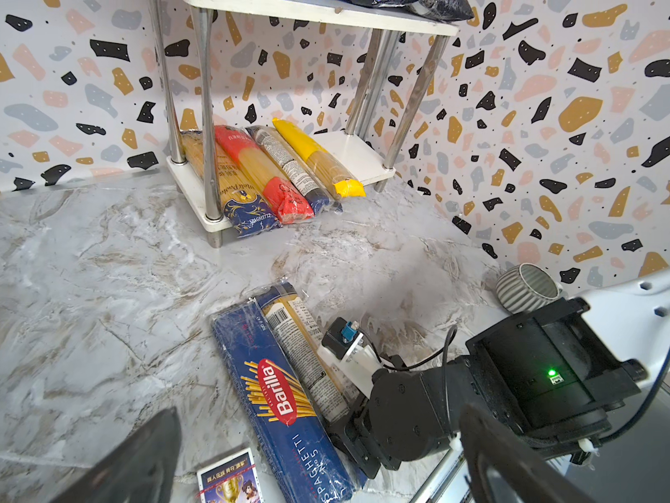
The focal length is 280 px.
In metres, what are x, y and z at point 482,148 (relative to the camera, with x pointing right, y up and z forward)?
(0.375, 0.242, 0.754)

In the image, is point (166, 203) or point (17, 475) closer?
point (17, 475)

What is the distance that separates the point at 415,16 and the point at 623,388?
0.524 meters

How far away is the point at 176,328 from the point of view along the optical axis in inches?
15.78

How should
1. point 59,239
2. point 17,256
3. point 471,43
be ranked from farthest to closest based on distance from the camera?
point 471,43, point 59,239, point 17,256

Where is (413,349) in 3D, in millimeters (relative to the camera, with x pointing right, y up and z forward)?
(136, -162, 492)

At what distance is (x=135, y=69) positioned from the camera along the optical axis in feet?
1.668

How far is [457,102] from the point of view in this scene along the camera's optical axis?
76.8cm

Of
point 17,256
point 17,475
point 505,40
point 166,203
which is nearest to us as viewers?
point 17,475

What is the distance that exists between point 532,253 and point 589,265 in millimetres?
109

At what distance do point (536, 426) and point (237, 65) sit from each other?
28.92 inches

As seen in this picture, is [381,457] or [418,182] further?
[418,182]

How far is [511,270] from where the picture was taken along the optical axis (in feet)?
2.014

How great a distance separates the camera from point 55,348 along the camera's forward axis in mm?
342

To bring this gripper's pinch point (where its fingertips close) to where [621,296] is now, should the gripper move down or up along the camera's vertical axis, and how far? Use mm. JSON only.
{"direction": "up", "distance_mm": 26}

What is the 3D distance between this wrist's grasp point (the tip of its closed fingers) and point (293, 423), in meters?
0.283

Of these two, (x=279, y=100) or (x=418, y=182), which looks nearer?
(x=279, y=100)

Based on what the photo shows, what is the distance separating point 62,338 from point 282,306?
293 millimetres

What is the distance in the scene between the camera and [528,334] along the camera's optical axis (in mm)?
216

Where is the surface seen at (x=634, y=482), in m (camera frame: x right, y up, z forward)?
(0.467, -0.336, 0.446)

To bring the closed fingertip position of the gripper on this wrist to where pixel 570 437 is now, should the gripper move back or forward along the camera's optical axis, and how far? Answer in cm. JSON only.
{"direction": "forward", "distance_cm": 10.1}

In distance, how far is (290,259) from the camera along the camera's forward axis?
54.5cm

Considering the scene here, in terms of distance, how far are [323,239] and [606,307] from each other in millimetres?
457

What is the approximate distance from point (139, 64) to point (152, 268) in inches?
13.80

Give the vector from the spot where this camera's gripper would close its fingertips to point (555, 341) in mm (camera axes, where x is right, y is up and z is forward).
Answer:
(163, -5, 116)

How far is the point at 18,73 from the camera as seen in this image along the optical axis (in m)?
0.418

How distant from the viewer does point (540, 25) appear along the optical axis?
621 millimetres
